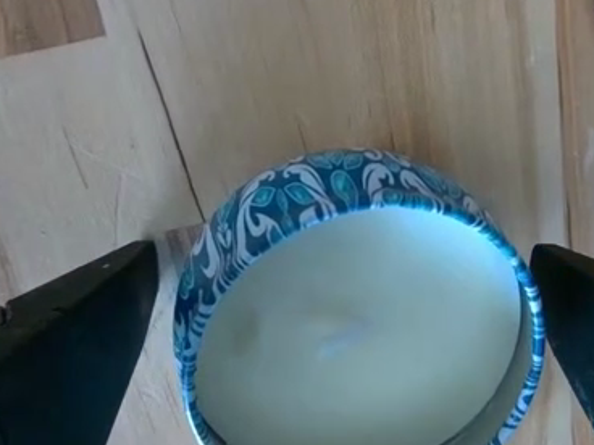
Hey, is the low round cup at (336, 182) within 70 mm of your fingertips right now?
yes
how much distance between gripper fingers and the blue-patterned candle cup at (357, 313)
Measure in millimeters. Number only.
15
